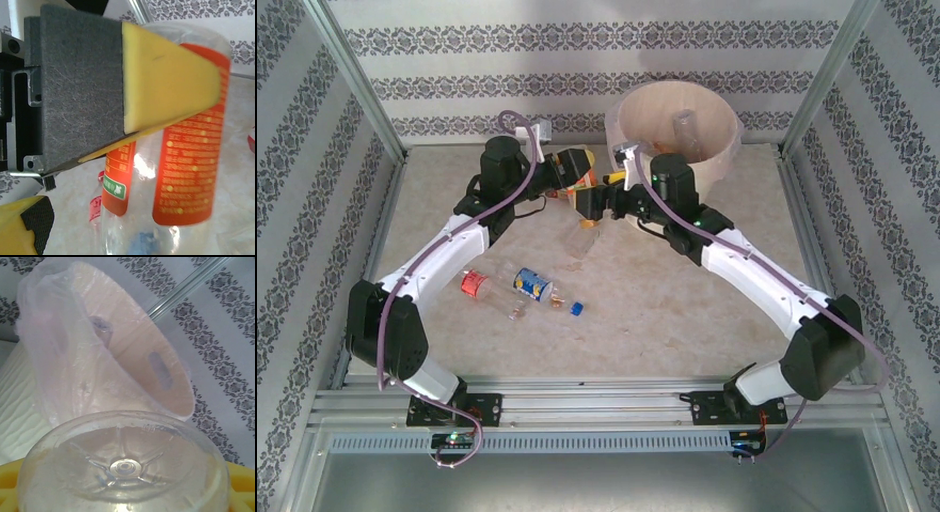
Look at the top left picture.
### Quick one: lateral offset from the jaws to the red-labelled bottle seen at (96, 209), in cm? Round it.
12 centimetres left

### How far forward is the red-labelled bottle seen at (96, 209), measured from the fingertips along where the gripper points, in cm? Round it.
24 centimetres

